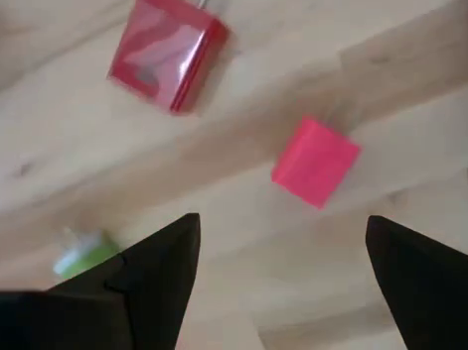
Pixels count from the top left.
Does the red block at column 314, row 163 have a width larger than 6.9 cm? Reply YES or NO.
NO
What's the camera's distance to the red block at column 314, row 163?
16.6 cm
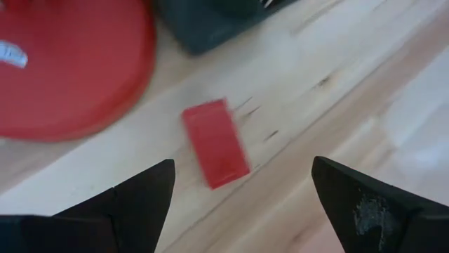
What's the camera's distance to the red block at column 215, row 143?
17.0 cm
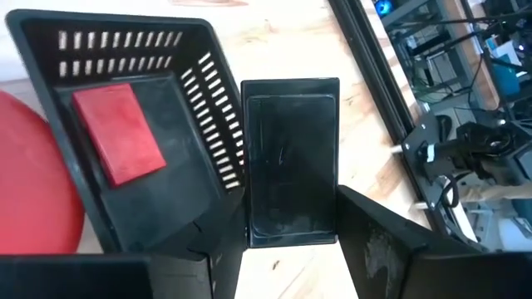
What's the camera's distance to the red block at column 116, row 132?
16.7 cm
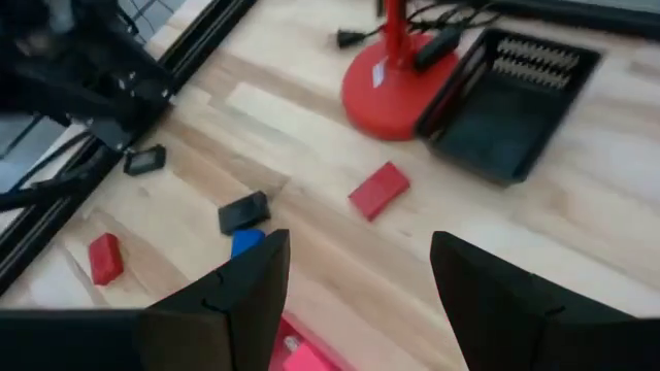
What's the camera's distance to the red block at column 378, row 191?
35.7 cm
